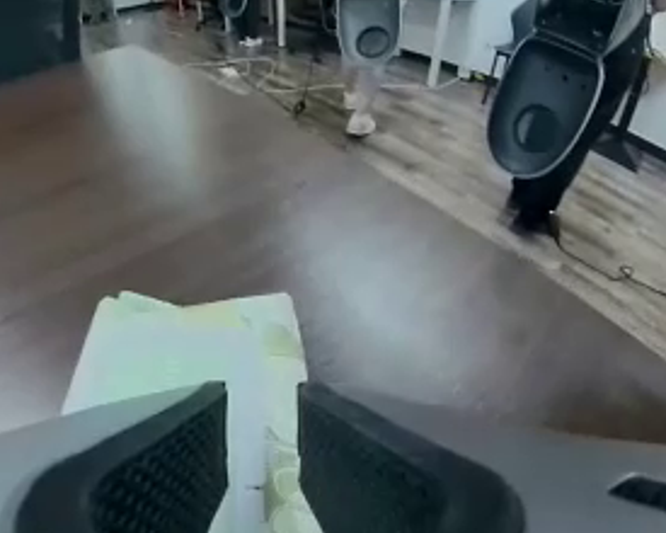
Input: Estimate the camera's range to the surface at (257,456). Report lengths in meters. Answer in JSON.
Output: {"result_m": 0.126}
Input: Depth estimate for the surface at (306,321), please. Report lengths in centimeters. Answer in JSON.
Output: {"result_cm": 24.0}
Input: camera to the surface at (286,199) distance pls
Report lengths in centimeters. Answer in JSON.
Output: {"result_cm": 32.5}
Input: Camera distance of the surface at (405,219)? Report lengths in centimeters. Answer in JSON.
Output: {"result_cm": 31.8}
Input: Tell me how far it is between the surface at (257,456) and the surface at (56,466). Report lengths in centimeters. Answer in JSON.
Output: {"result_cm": 7.8}
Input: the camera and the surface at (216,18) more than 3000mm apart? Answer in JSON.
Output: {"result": true}
